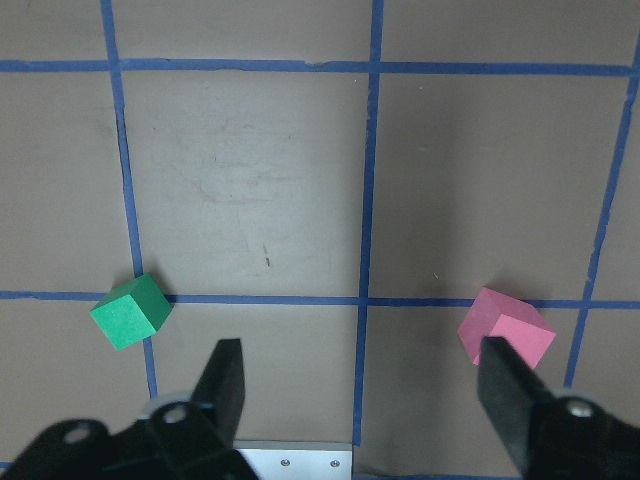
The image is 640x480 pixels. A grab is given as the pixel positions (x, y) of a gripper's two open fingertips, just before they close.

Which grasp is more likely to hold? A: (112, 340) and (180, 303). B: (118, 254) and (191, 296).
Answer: A

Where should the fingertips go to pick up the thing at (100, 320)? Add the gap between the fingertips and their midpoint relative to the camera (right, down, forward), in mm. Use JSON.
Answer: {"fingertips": [[109, 279], [158, 334]], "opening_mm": 75, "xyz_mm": [-199, 71, 481]}

